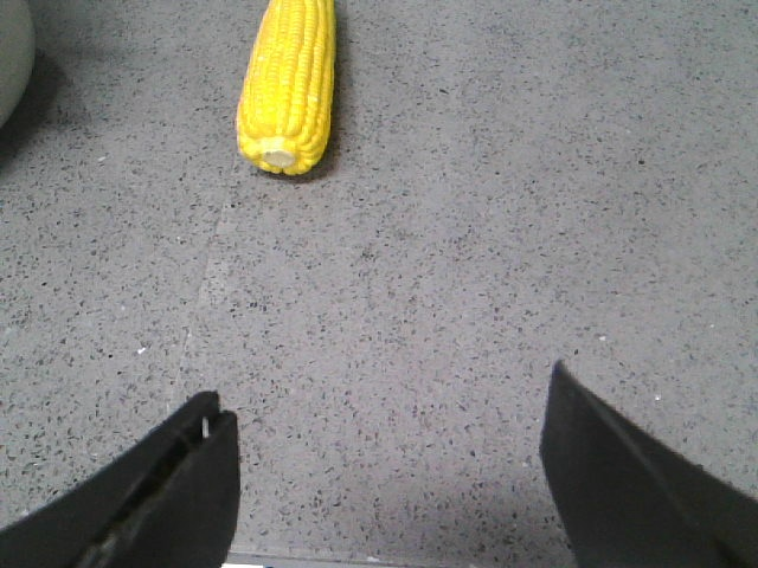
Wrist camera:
The corn has a depth from the camera of 0.311 meters.
From the hand camera's perspective, the corn is offset from the gripper centerline by 0.046 meters up.
Relative to my fingers, the corn is on my left.
